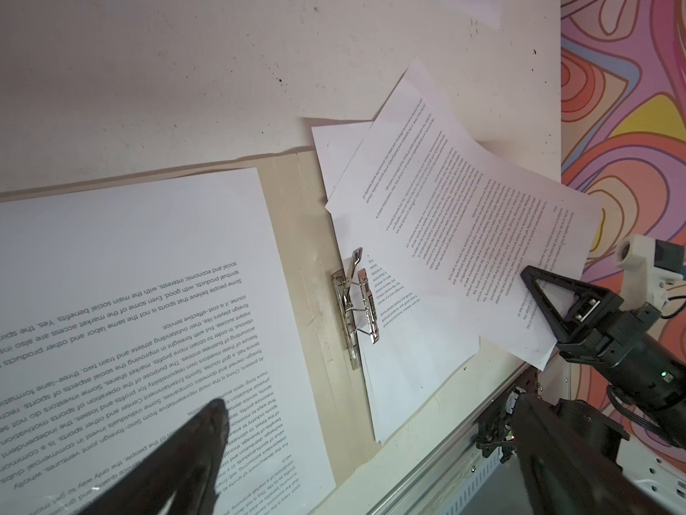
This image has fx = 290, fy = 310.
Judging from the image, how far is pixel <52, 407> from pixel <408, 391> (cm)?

30.7 centimeters.

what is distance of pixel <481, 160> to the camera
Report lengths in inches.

15.3 inches.

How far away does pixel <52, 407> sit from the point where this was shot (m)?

0.182 meters.

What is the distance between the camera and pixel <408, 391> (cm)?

34.8 centimeters.

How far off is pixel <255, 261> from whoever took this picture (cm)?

23.7 centimeters.

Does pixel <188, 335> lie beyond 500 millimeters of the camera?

Nope.

